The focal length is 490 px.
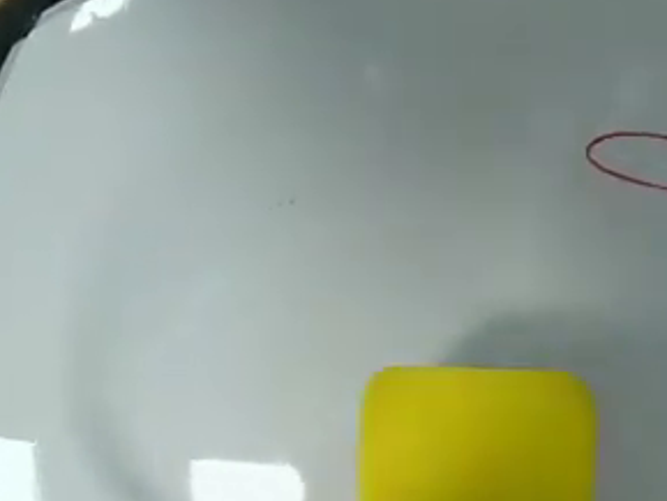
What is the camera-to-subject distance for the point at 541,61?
0.552 ft

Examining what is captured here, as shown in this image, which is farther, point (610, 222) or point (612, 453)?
point (610, 222)

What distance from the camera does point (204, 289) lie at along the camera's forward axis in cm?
17.5

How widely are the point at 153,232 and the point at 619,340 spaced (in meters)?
0.176

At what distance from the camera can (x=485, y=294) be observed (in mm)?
148

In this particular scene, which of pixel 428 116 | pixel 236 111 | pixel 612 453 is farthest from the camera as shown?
pixel 236 111

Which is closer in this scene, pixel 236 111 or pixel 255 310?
pixel 255 310

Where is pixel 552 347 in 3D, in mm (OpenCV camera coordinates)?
(68, 29, 138)

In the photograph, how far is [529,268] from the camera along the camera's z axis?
0.482 feet

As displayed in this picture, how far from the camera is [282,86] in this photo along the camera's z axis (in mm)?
192

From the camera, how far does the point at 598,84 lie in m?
0.160

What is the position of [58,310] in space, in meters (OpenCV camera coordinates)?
(-0.126, 0.017, 0.195)

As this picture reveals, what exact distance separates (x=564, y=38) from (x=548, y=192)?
0.073 m

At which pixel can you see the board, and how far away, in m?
(250, 165), 0.184 m

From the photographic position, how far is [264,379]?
0.160 metres

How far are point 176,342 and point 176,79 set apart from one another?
12.0 cm

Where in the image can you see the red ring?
(645, 165)

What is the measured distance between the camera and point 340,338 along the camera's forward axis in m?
0.156

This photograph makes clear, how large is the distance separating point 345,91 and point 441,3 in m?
0.059
